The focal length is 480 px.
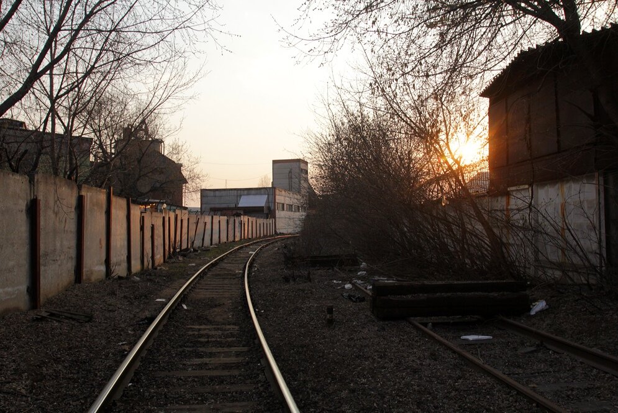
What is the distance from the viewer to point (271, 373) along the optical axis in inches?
214

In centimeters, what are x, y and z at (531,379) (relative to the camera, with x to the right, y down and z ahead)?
(246, 190, 532)

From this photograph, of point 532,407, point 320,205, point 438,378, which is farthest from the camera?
point 320,205

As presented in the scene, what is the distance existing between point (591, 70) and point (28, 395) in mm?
9641

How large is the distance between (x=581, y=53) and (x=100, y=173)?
18798mm

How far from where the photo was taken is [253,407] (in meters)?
4.62

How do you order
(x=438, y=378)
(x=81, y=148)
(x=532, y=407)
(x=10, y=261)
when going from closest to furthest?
1. (x=532, y=407)
2. (x=438, y=378)
3. (x=10, y=261)
4. (x=81, y=148)

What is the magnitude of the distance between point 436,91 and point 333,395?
6.27m

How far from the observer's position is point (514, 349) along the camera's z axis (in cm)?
656

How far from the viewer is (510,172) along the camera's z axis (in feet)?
48.4

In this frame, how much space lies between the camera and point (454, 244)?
12.0m

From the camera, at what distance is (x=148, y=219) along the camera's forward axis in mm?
18422

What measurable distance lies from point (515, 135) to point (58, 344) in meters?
12.9

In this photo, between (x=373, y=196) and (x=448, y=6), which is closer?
(x=448, y=6)

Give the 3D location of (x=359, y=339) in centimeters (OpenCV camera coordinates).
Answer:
(76, 202, 733)

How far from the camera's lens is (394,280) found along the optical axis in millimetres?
13078

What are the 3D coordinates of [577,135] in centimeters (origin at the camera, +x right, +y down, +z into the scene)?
(640, -170, 1151)

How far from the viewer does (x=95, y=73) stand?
10.6 metres

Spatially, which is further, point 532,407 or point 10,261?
point 10,261

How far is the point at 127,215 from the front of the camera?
1544 centimetres

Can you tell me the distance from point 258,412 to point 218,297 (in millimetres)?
7513

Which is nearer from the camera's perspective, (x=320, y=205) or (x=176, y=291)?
(x=176, y=291)

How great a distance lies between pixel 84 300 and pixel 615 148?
35.5 ft
